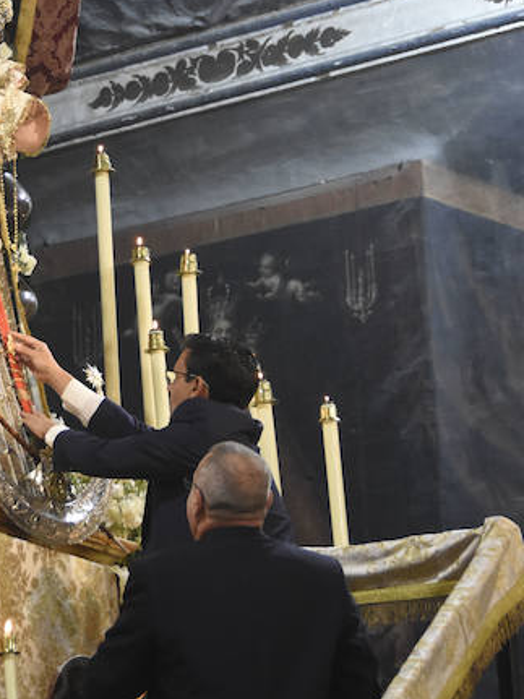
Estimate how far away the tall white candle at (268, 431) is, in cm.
654.5
